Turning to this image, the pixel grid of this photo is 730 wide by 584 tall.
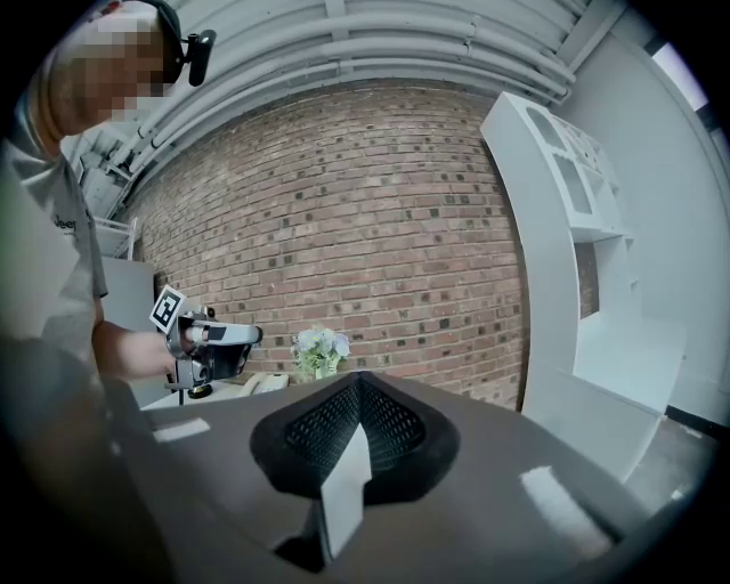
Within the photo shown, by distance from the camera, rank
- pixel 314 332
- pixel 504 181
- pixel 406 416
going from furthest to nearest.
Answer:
pixel 504 181 > pixel 314 332 > pixel 406 416

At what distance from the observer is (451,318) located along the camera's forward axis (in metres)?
0.672

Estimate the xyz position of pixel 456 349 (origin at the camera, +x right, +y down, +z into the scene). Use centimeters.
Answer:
(39.4, 25.7, 67.1)

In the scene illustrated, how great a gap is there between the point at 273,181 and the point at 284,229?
0.285 meters

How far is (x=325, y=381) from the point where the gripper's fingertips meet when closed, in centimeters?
2.0

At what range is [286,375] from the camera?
700 mm

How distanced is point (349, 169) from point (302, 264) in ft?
1.590

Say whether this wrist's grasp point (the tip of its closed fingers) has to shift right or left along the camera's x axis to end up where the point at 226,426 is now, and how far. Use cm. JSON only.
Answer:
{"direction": "left", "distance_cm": 3.9}

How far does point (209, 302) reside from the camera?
0.737m

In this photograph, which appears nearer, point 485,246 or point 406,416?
point 406,416

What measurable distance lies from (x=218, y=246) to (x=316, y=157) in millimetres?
680

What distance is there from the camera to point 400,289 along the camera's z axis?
0.684m

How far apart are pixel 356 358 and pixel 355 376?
0.633m

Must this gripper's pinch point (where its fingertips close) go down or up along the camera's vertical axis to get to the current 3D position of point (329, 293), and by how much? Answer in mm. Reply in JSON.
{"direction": "up", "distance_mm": 37}

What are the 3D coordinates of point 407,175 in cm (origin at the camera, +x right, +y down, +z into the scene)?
(19.2, -51.8, 68.4)

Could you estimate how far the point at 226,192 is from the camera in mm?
738

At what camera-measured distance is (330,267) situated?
0.700m

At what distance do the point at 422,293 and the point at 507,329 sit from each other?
0.454 meters

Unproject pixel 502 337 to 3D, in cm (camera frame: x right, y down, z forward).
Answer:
(63.1, 21.7, 65.8)

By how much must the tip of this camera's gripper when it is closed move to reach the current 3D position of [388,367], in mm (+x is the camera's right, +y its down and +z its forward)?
(104, 275, 579)

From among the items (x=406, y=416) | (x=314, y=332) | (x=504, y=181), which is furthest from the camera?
(x=504, y=181)

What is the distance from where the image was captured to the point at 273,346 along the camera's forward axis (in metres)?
0.714

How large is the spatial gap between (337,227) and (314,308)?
1.162ft

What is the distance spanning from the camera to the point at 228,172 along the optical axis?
740mm

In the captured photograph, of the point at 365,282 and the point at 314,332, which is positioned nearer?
the point at 314,332

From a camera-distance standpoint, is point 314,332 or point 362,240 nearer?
point 314,332

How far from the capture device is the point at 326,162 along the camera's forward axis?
70.5 centimetres
